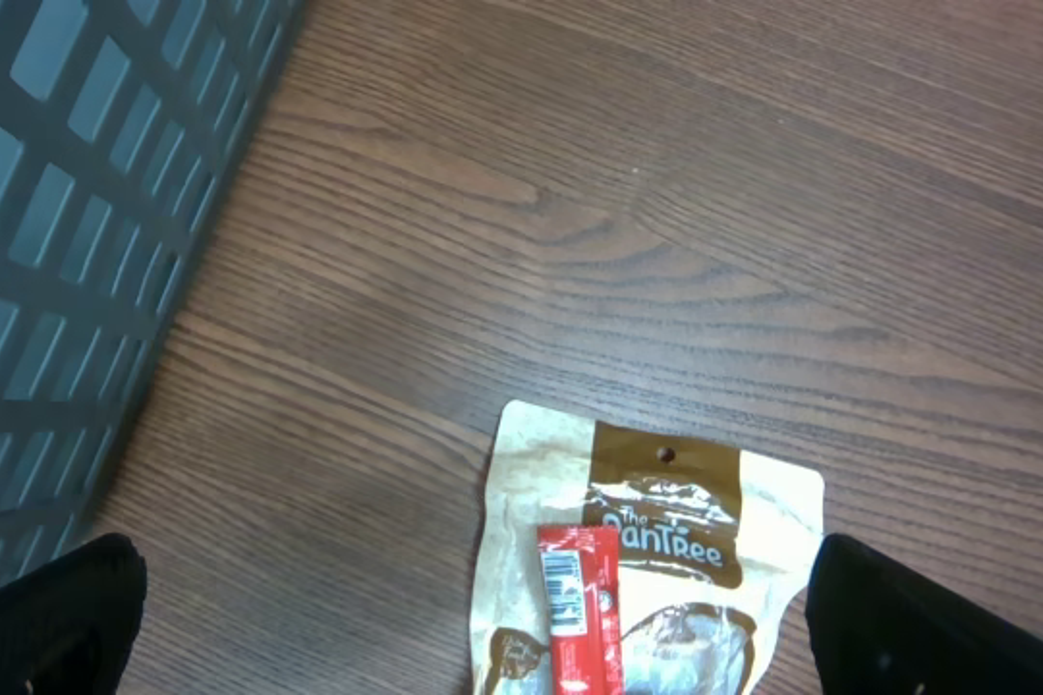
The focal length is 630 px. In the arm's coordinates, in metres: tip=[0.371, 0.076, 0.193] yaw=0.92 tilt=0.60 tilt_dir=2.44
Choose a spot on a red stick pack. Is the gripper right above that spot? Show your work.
Red stick pack: pixel (576, 547)
Going straight down, the gripper lands at: (447, 484)
Error right in the image ≈ 0.053 m
Error up in the image ≈ -0.024 m
Image right, in the arm's axes = (cos(yaw), sin(yaw)) = (cos(0.92), sin(0.92)) = (0.606, 0.796)
Image up, in the arm's axes = (-sin(yaw), cos(yaw)) = (-0.796, 0.606)
Move = error right × image right + error up × image up = 0.053 × (0.606, 0.796) + (-0.024) × (-0.796, 0.606) = (0.051, 0.028) m
Target = tip + move = (0.371, 0.076) + (0.051, 0.028) = (0.422, 0.104) m
Length of the move = √(0.051² + 0.028²) = 0.058 m
Lined up (within 0.02 m)? 0.058 ≥ 0.02, so no
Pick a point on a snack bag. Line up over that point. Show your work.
Snack bag: pixel (715, 510)
Going straight down, the gripper lands at: (447, 484)
Error right in the image ≈ 0.119 m
Error up in the image ≈ -0.009 m
Image right, in the arm's axes = (cos(yaw), sin(yaw)) = (cos(0.92), sin(0.92)) = (0.606, 0.796)
Image up, in the arm's axes = (-sin(yaw), cos(yaw)) = (-0.796, 0.606)
Move = error right × image right + error up × image up = 0.119 × (0.606, 0.796) + (-0.009) × (-0.796, 0.606) = (0.079, 0.089) m
Target = tip + move = (0.371, 0.076) + (0.079, 0.089) = (0.450, 0.165) m
Length of the move = √(0.079² + 0.089²) = 0.119 m
Lined up to begin with (within 0.02 m)? 0.119 ≥ 0.02, so no
